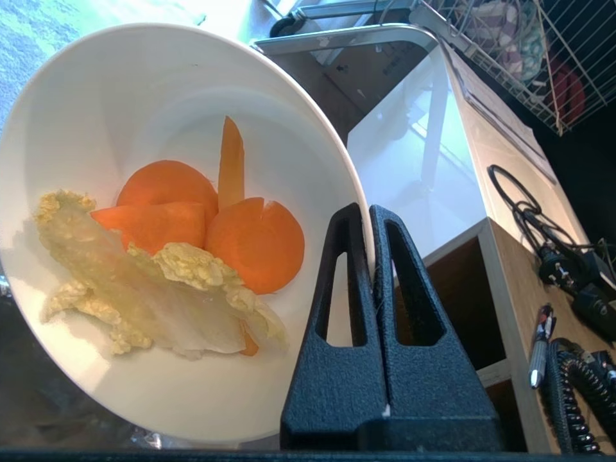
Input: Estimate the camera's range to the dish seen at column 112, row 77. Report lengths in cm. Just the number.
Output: 13.5
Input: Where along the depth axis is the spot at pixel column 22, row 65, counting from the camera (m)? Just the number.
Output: 0.749
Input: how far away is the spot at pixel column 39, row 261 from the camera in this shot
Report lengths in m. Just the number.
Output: 0.148
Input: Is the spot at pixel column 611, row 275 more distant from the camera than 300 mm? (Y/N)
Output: Y.
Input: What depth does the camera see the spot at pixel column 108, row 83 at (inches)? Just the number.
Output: 5.3
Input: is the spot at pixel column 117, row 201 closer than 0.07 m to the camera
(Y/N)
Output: N.
